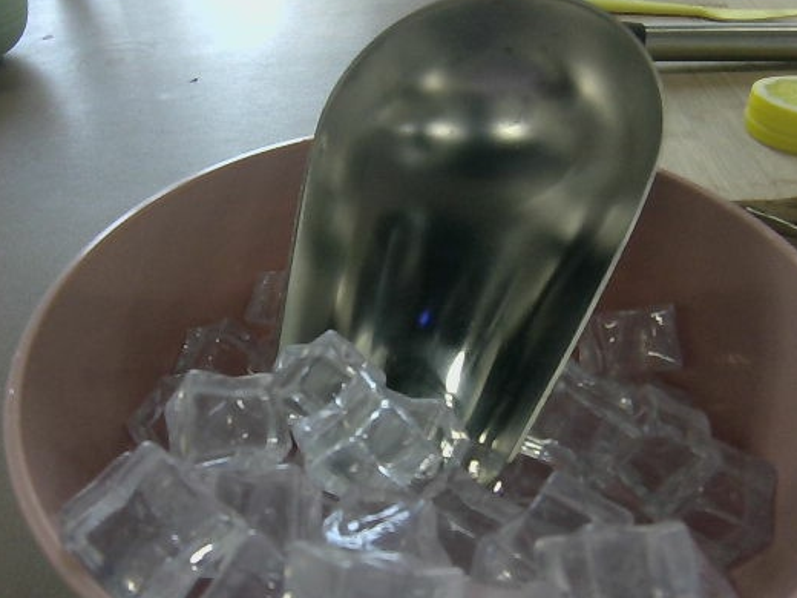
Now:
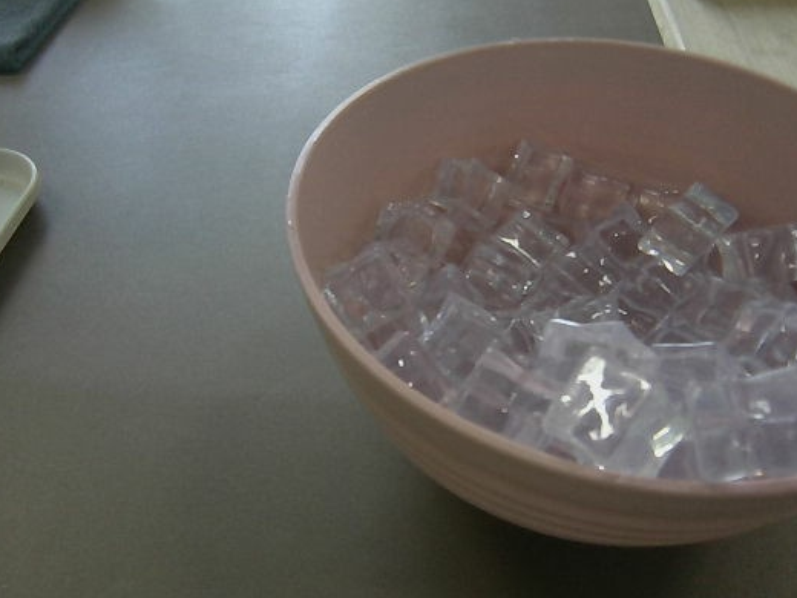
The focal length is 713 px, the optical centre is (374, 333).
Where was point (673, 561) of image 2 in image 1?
out of view
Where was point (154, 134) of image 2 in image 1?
[18, 253]
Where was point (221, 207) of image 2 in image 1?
hidden
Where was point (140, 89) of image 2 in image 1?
[14, 205]
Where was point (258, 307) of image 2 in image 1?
hidden
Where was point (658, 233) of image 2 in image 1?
hidden
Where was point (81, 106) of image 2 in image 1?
out of view
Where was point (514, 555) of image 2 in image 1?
out of view
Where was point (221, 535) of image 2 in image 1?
out of view
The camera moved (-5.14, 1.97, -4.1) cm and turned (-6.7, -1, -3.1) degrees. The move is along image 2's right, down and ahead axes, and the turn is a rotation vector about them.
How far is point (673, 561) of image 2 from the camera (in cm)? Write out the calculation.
Same point in image 1: out of view, so can't triangulate
Estimated depth ≈ 23.5 cm
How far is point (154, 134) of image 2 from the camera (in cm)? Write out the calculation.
Same point in image 1: (18, 253)
Lens distortion: small
Without the rotation = (18, 253) rotated by (6.7, 1, 3.1) degrees = (33, 149)
Disparity in x = 33 - 154 = -121 px
Pixels from centre = 33 - 374 = -341 px
Depth = (focal length · move right - pixels from centre · move ahead) / disparity = (713 · (-5.14) - (-341) · (-4.1)) / (-121) = (-3664.82 - 1398.1) / (-121) = -5062.92 / (-121) = 41.8 cm
